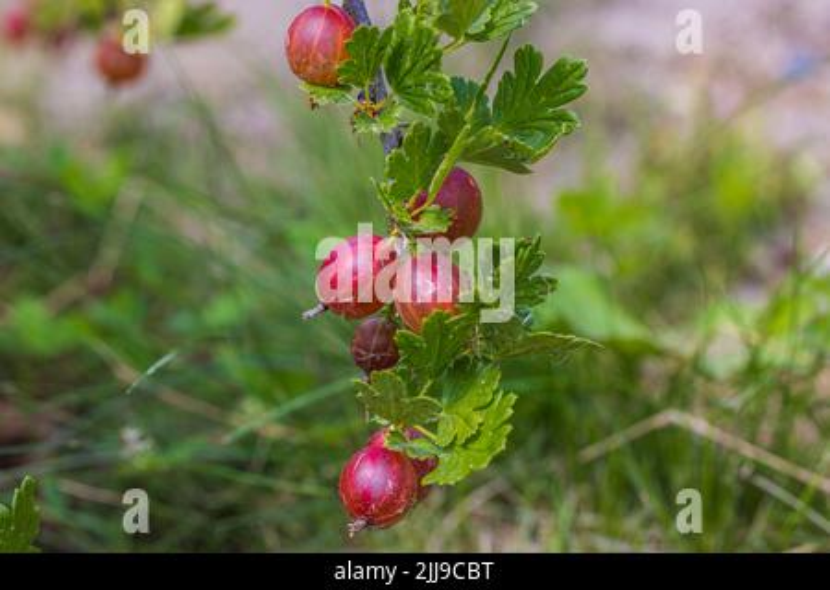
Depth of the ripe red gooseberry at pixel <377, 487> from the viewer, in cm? 41.3 cm
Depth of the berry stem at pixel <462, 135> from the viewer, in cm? 39.0 cm
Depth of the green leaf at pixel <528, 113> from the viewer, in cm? 41.5 cm
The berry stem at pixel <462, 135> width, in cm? 0.2 cm
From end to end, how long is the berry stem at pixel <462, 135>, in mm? 44 mm
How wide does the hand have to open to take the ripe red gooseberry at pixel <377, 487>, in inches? 0.7 in
